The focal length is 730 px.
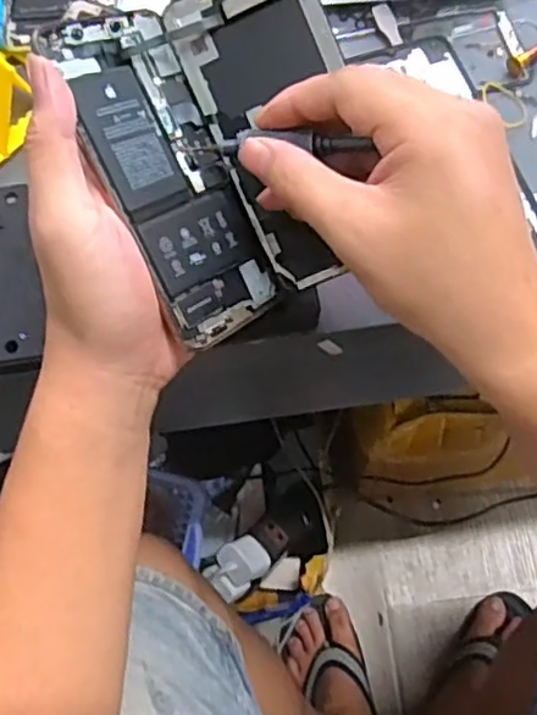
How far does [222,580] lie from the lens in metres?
0.780

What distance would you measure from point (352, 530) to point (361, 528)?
0.015 m

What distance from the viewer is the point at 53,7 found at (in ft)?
1.516

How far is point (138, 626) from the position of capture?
568 millimetres

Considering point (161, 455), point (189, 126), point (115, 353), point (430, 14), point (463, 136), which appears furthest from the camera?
point (161, 455)

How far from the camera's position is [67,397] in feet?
1.045

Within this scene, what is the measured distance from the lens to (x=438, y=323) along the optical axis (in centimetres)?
28.2

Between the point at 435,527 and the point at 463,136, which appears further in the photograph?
the point at 435,527

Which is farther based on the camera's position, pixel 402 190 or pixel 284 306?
pixel 284 306

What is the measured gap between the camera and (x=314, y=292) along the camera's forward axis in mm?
379

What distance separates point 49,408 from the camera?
1.046 ft

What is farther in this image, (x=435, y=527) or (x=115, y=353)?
(x=435, y=527)

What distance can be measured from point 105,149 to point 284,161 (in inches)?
3.17

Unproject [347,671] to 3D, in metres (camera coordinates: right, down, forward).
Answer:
(0.099, 0.391, 0.929)

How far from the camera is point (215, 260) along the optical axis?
0.350m

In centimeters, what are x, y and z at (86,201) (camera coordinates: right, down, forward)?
(-7.5, -6.4, 29.9)

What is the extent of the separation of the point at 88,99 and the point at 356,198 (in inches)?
5.14

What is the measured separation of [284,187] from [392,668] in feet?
2.778

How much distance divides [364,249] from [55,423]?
152 millimetres

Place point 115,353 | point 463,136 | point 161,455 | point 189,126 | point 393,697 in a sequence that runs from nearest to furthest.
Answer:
point 463,136, point 115,353, point 189,126, point 161,455, point 393,697

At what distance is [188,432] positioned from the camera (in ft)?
2.782

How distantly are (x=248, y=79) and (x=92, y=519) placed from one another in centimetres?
21.9

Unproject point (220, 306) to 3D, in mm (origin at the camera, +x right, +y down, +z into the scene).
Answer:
(-23, -25, 350)
